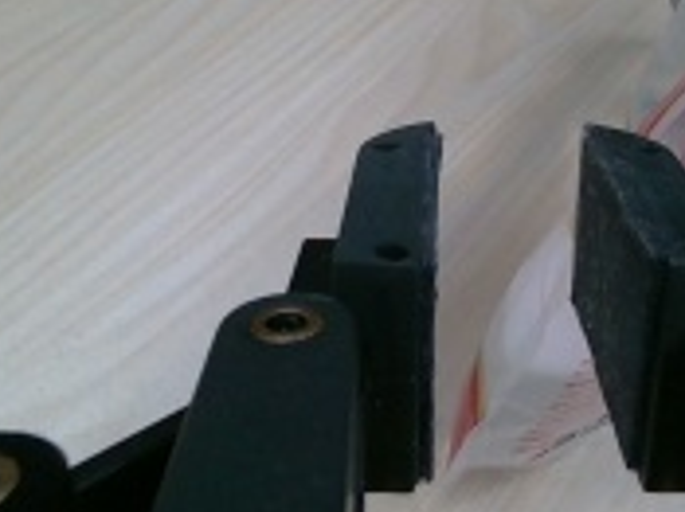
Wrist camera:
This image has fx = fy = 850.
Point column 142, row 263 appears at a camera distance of 291 mm.
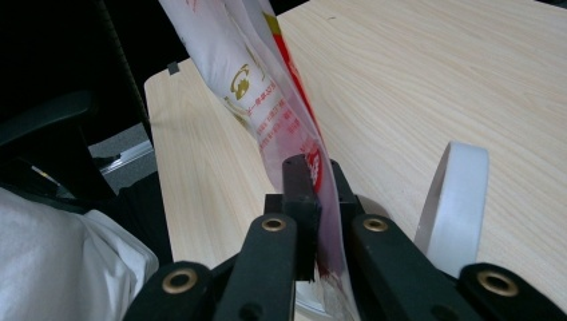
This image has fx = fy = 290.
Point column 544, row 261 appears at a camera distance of 222 mm.
